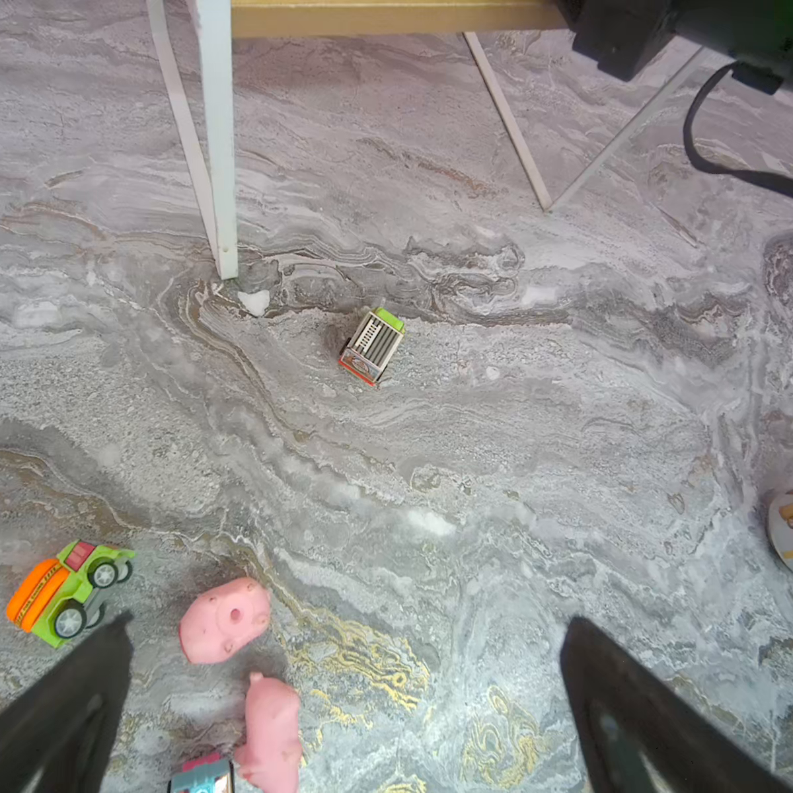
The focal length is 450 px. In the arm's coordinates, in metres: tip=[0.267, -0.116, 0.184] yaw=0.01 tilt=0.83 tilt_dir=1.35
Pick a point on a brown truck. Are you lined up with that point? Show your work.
Brown truck: at (373, 346)
Where the gripper would land if lowered vertically: (274, 586)
Gap right in the picture ≈ 0.051 m
Gap up in the picture ≈ 0.128 m
Picture right, in the arm's axes = (cos(yaw), sin(yaw)) = (cos(0.01), sin(0.01)) = (1.000, 0.010)
Picture up, in the arm's axes = (-sin(yaw), cos(yaw)) = (-0.010, 1.000)
Move = gap right × picture right + gap up × picture up = 0.051 × (1.000, 0.010) + 0.128 × (-0.010, 1.000) = (0.050, 0.129) m
New position = tip + move = (0.267, -0.116) + (0.050, 0.129) = (0.317, 0.013) m
Length of the move = √(0.050² + 0.129²) = 0.138 m
Lined up (within 0.02 m)? 0.138 ≥ 0.02, so no
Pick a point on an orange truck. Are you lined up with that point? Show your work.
Orange truck: at (67, 591)
Where the gripper would land if lowered vertically: (274, 586)
Gap right in the picture ≈ -0.100 m
Gap up in the picture ≈ 0.002 m
Picture right, in the arm's axes = (cos(yaw), sin(yaw)) = (cos(0.01), sin(0.01)) = (1.000, 0.010)
Picture up, in the arm's axes = (-sin(yaw), cos(yaw)) = (-0.010, 1.000)
Move = gap right × picture right + gap up × picture up = -0.100 × (1.000, 0.010) + 0.002 × (-0.010, 1.000) = (-0.100, 0.001) m
New position = tip + move = (0.267, -0.116) + (-0.100, 0.001) = (0.167, -0.115) m
Length of the move = √((-0.100)² + 0.001²) = 0.100 m
Lined up (within 0.02 m)? 0.100 ≥ 0.02, so no
